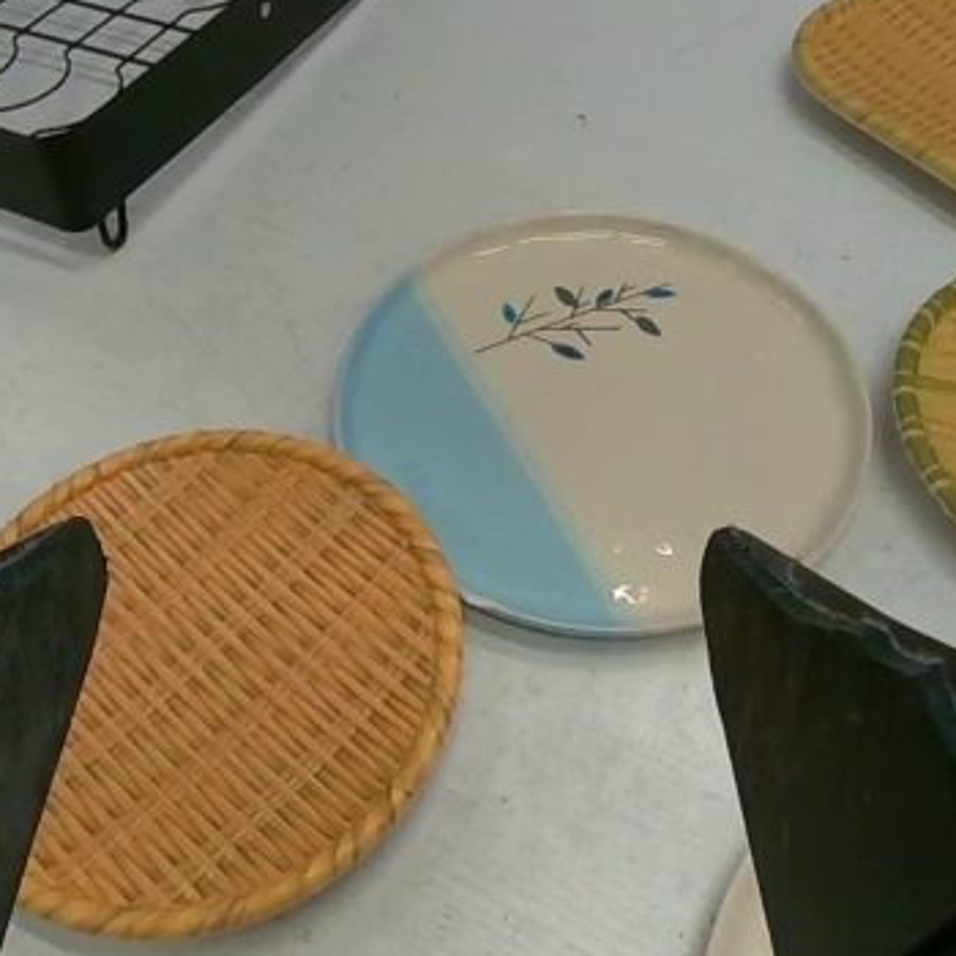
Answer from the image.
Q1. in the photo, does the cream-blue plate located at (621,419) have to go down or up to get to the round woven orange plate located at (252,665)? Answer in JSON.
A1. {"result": "down"}

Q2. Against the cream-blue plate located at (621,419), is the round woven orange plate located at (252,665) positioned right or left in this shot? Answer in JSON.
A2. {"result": "left"}

